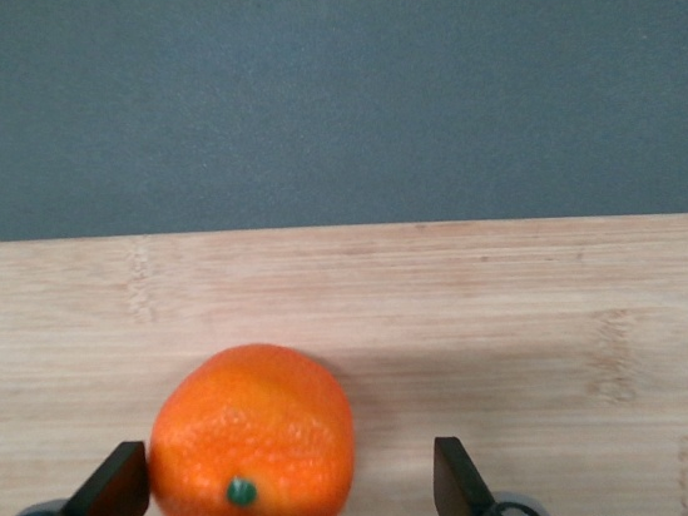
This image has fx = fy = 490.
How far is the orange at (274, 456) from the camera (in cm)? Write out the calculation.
Actual size: about 6.4 cm
Endpoints: (148, 456), (354, 456)
Size in pixels = 354 - 148 = 206 px
Depth = focal length * actual size / size in pixels = 490 * 6.4 / 206 = 15.2 cm
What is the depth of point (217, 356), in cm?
17.4
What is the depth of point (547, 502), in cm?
19.0
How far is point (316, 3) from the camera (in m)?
0.193
